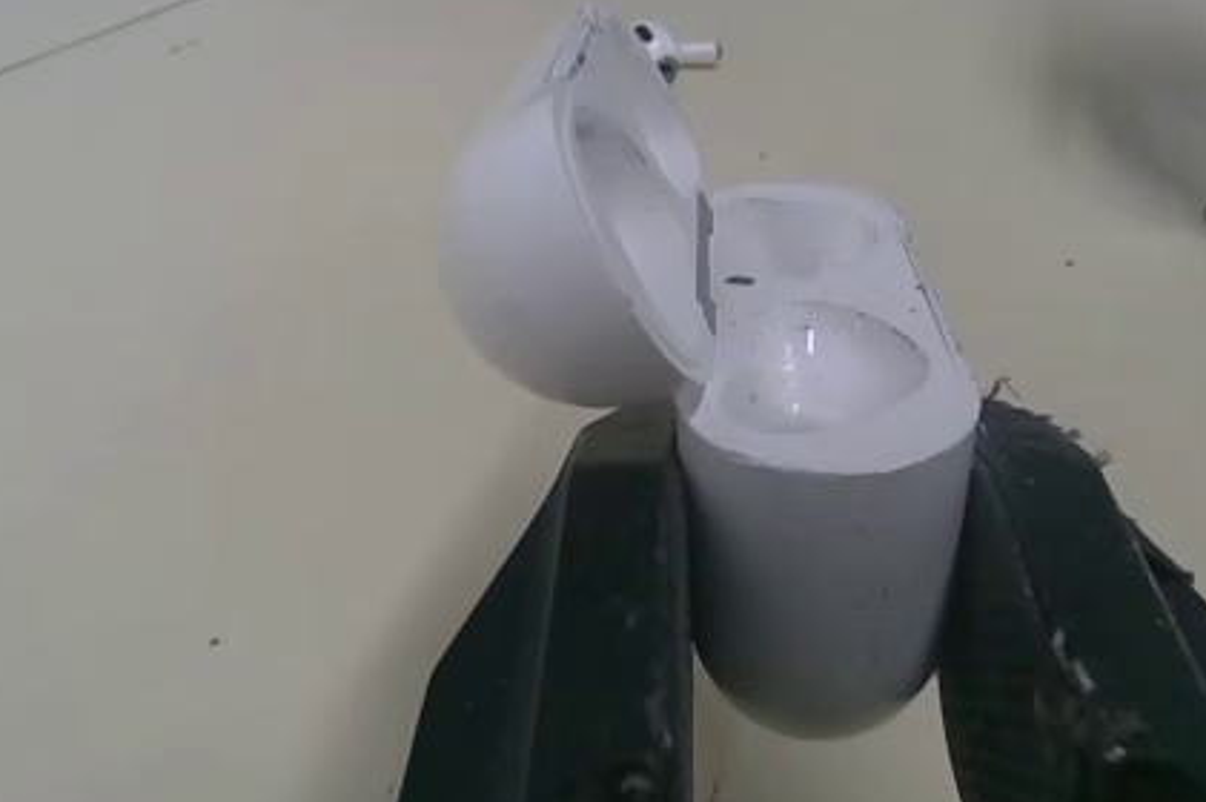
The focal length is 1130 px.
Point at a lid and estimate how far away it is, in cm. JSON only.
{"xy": [577, 221], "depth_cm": 7.4}
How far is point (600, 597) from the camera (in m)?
0.065
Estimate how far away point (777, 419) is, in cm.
7.4
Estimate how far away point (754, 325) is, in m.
0.081
